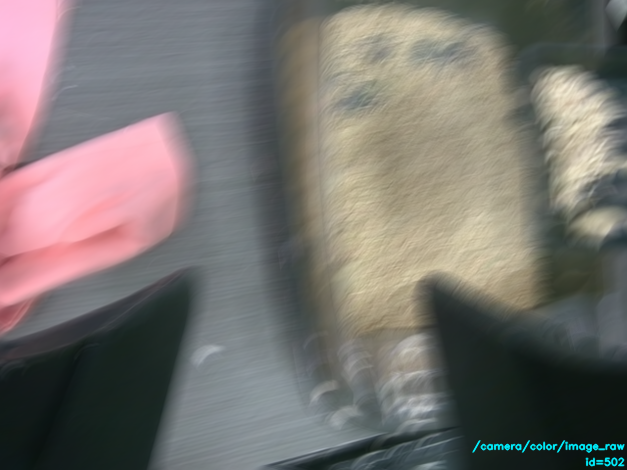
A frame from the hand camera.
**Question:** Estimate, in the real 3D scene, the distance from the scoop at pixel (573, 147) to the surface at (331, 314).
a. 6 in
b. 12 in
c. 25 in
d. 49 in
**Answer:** a.

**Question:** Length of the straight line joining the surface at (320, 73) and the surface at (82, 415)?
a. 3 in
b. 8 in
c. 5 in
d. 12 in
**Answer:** b.

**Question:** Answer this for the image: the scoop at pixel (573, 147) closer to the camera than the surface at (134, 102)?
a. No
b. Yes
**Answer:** b.

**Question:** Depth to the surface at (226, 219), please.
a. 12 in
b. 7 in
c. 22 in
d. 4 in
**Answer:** a.

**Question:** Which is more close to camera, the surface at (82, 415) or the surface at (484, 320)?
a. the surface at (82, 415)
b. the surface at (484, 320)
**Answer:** a.

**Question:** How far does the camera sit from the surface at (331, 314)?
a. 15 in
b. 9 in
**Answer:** b.

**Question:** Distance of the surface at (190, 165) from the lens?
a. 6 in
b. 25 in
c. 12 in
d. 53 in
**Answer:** c.

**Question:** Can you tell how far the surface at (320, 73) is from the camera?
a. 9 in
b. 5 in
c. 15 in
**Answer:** a.

